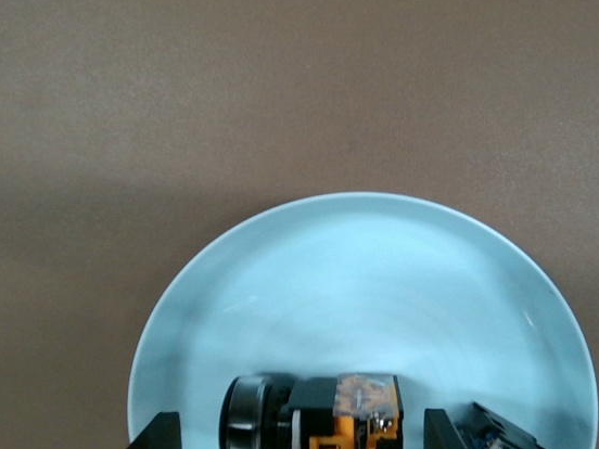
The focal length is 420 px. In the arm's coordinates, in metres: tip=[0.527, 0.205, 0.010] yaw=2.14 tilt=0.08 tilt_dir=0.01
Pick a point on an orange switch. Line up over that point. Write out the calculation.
Orange switch: pixel (318, 431)
Going straight down, the gripper lands at: (304, 419)
Error right in the image ≈ 0.007 m
Error up in the image ≈ 0.005 m (measured in the arm's xy plane; from this camera angle, the point appears below the landing spot)
Image right, in the arm's axes = (cos(yaw), sin(yaw)) = (cos(2.14), sin(2.14)) = (-0.539, 0.842)
Image up, in the arm's axes = (-sin(yaw), cos(yaw)) = (-0.842, -0.539)
Move = error right × image right + error up × image up = 0.007 × (-0.539, 0.842) + 0.005 × (-0.842, -0.539) = (-0.008, 0.003) m
Target = tip + move = (0.527, 0.205) + (-0.008, 0.003) = (0.519, 0.208) m
Length of the move = √((-0.008)² + 0.003²) = 0.009 m
Lined up already (within 0.02 m)? 0.009 < 0.02, so yes
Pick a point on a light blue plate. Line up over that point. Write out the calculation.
Light blue plate: pixel (359, 278)
Going straight down, the gripper lands at: (304, 419)
Error right in the image ≈ 0.022 m
Error up in the image ≈ 0.053 m
Image right, in the arm's axes = (cos(yaw), sin(yaw)) = (cos(2.14), sin(2.14)) = (-0.539, 0.842)
Image up, in the arm's axes = (-sin(yaw), cos(yaw)) = (-0.842, -0.539)
Move = error right × image right + error up × image up = 0.022 × (-0.539, 0.842) + 0.053 × (-0.842, -0.539) = (-0.056, -0.010) m
Target = tip + move = (0.527, 0.205) + (-0.056, -0.010) = (0.471, 0.195) m
Length of the move = √((-0.056)² + (-0.010)²) = 0.057 m
Lined up already (within 0.02 m)? 0.057 ≥ 0.02, so no
